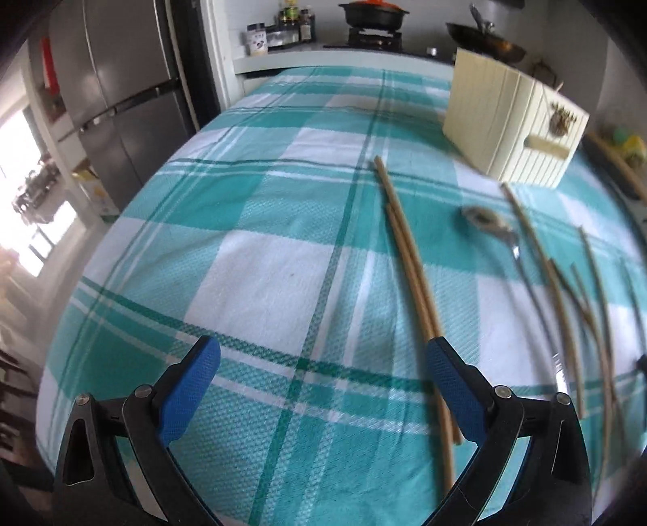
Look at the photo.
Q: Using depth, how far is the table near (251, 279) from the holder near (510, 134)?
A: roughly 26.4 centimeters
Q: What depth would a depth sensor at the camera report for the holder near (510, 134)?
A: roughly 16.3 centimeters
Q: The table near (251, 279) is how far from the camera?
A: roughly 15.1 centimeters
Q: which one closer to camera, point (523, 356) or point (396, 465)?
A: point (396, 465)
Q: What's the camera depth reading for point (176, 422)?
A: roughly 6.1 centimeters
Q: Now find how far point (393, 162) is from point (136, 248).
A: roughly 25.1 centimeters
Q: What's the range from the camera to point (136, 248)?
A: roughly 17.2 centimeters
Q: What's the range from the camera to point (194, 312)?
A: roughly 13.9 centimeters
